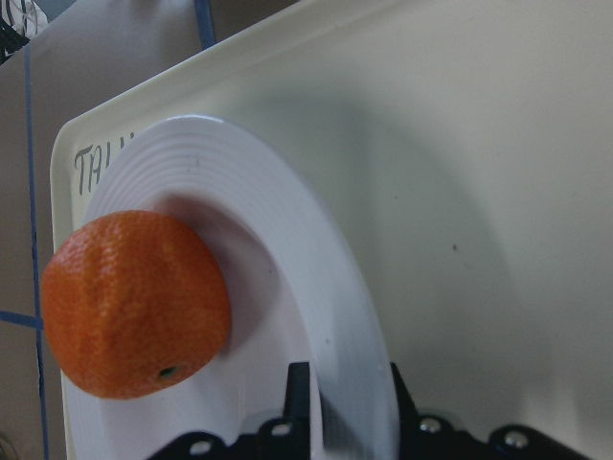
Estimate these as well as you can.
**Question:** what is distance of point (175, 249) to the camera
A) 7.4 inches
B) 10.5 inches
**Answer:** A)

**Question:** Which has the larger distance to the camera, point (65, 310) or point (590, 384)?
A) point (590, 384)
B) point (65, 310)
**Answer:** B)

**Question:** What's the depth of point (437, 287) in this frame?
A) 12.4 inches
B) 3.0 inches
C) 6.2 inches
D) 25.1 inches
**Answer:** C)

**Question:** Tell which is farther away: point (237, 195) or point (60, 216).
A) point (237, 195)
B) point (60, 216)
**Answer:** B)

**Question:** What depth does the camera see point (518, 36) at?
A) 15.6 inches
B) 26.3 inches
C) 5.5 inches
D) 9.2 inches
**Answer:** C)

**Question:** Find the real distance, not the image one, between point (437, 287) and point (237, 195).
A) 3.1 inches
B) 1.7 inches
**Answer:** A)

